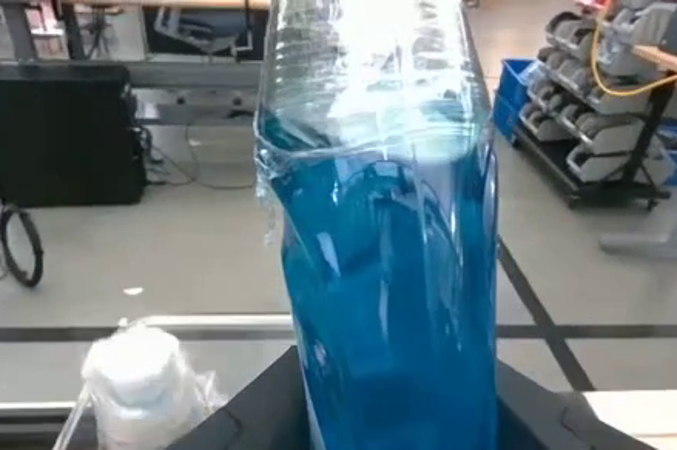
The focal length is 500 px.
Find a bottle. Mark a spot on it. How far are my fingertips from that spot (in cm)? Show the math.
Where the fingertips would meet: at (383, 364), depth ≈ 10.9 cm
Bottle: at (378, 164), depth ≈ 7.0 cm
Forward = object depth - fingertip depth = 7.0 - 10.9 = -3.9 cm
Right of the fingertips ≈ -0.4 cm
Down from the fingertips ≈ -3.5 cm
Total distance = √(forward² + right² + down²) = √((-3.9)² + (-0.4)² + (-3.5)²) = 5.3 cm
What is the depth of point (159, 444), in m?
0.157
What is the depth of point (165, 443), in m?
0.157
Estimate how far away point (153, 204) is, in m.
2.323
